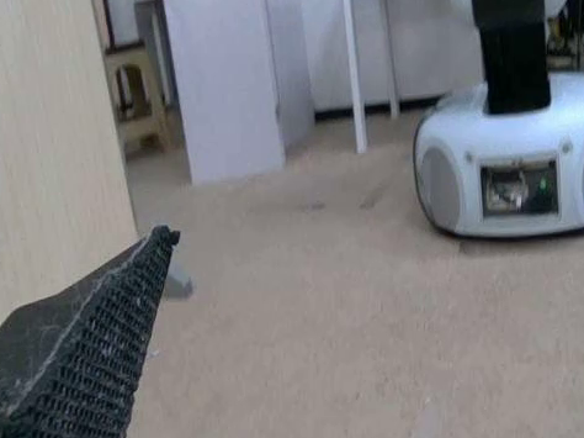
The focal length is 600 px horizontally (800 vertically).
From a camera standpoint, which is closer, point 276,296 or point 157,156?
point 276,296

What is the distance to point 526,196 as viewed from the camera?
4.295ft

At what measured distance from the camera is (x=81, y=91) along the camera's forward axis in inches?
54.16

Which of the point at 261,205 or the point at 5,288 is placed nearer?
the point at 5,288

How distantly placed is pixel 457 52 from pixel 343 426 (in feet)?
6.322

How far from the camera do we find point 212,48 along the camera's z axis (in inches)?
89.67

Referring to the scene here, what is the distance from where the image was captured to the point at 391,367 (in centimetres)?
105.5

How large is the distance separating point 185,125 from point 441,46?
112.9 cm

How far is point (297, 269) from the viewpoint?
4.923ft

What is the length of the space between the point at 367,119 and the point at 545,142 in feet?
4.781

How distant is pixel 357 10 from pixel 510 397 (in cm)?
198.4

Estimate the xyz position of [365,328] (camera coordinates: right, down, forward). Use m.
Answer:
(0.148, 0.161, 1.183)

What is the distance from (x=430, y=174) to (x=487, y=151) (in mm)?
166

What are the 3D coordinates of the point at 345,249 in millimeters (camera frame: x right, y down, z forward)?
(142, 58, 1540)

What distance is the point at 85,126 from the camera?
4.506 ft

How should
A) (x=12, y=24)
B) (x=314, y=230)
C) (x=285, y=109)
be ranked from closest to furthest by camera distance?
(x=12, y=24) < (x=314, y=230) < (x=285, y=109)

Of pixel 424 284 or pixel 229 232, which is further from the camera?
pixel 229 232

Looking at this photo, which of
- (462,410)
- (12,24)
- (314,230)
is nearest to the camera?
(462,410)

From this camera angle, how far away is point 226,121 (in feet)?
7.641

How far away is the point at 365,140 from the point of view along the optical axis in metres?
2.298

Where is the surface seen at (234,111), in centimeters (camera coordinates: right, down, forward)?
(-20.8, -30.7, 231.8)

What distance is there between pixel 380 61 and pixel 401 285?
1.539 m

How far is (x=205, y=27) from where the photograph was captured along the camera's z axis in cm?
226.5
